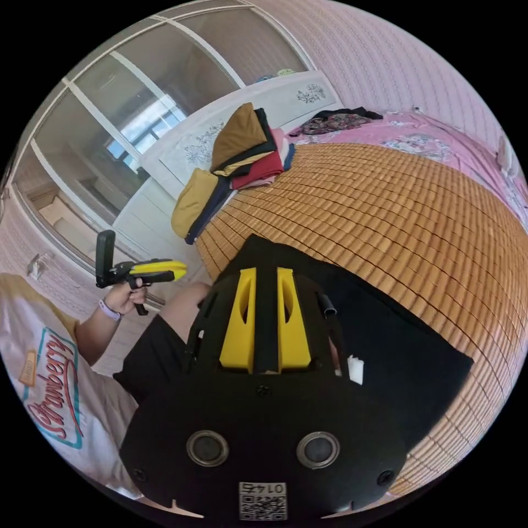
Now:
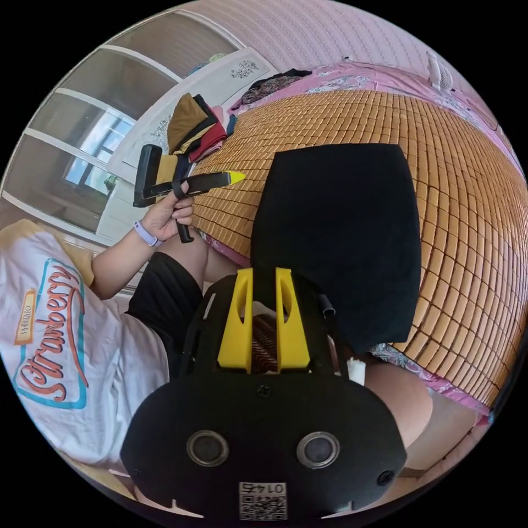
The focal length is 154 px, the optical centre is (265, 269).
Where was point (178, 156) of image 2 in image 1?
[219, 177]
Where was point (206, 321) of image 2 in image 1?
on the gripper
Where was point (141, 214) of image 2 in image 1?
[164, 220]
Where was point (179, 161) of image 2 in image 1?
[219, 184]
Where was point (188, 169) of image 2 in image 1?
[226, 195]
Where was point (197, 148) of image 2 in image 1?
[243, 175]
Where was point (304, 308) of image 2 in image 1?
on the gripper
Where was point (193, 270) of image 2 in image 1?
hidden
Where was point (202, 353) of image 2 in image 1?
on the gripper
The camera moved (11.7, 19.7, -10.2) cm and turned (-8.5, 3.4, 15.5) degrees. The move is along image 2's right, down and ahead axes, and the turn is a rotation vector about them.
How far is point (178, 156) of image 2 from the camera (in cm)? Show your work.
In image 1: (219, 177)
Lens distortion: too large to triangulate
Estimated depth: about 61.9 cm
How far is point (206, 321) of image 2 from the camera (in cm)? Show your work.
In image 1: it moves with the camera, so can't triangulate
Estimated depth: about 7.6 cm
